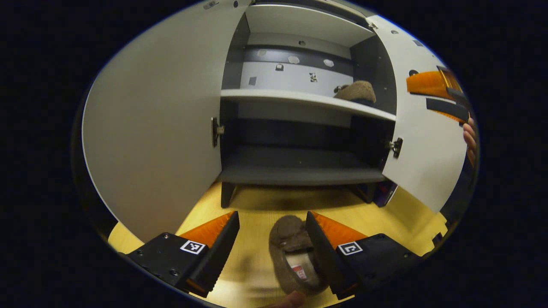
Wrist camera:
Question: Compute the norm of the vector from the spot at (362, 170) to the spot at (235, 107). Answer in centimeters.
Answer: 41.7 cm

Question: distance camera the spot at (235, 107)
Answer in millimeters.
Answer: 381 mm

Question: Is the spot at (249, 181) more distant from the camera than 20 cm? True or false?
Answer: true

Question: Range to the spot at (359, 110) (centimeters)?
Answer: 24.1 cm

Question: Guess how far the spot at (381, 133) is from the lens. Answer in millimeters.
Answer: 301 mm

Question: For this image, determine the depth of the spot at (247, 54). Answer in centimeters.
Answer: 40.0 cm

